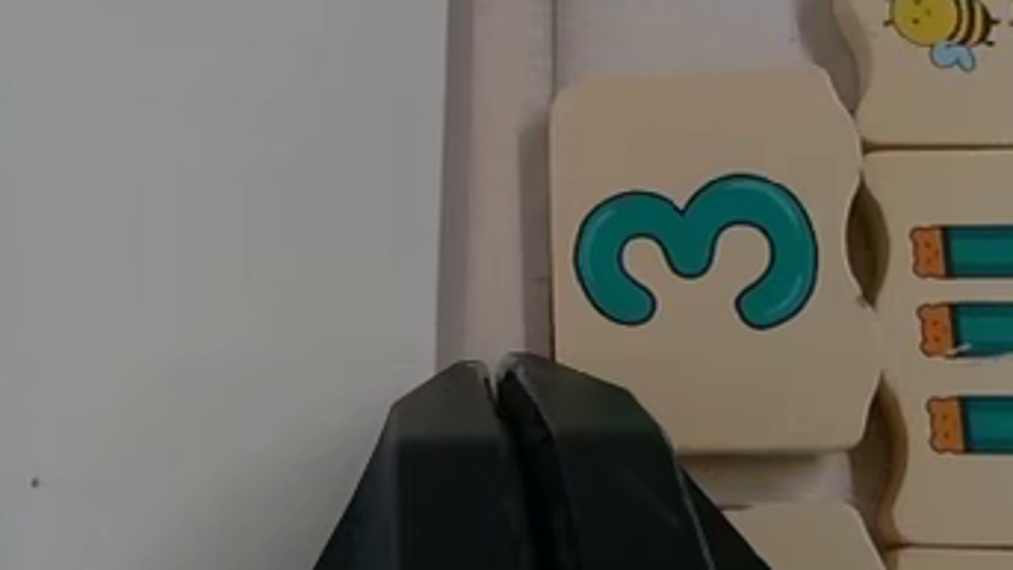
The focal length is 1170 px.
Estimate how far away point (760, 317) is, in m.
0.105
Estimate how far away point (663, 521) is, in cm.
7.2
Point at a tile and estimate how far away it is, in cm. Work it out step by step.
Position in the image: (707, 293)
Edge pixels: (703, 76), (721, 451)
Apparent size = √((721 − 703)² + (451 − 76)²) = 375 px
Actual size ≈ 3.6 cm
Depth = focal length × actual size / apparent size = 1170 × 3.6 / 375 = 11.2 cm
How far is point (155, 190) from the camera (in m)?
0.121
